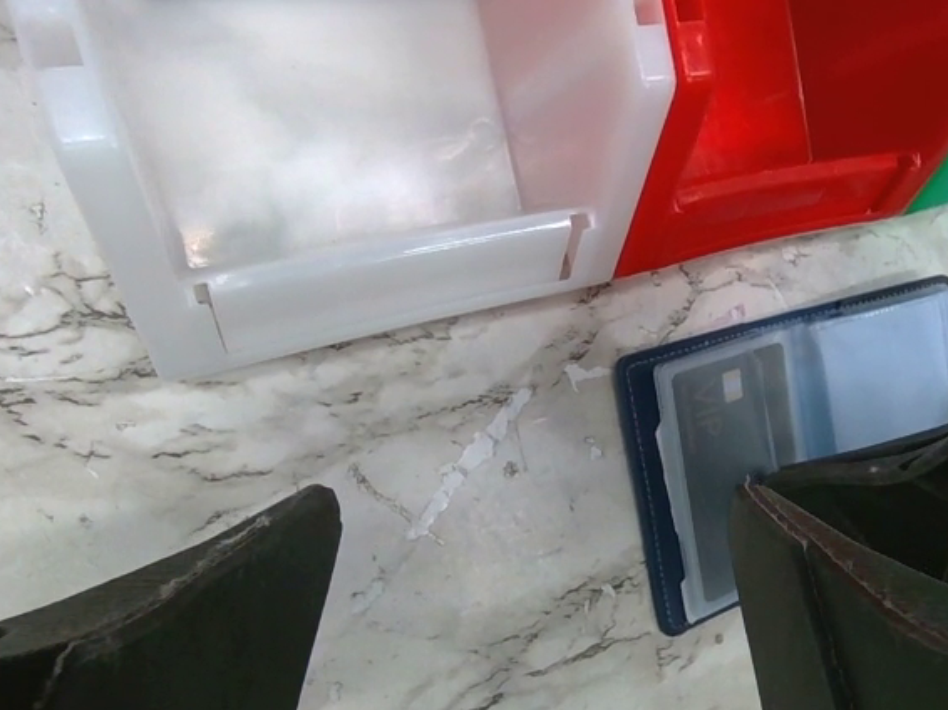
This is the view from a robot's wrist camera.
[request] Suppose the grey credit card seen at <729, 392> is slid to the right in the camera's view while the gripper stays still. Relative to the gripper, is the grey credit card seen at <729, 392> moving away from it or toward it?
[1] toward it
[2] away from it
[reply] 2
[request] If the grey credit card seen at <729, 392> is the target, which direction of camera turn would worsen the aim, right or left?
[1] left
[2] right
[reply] 1
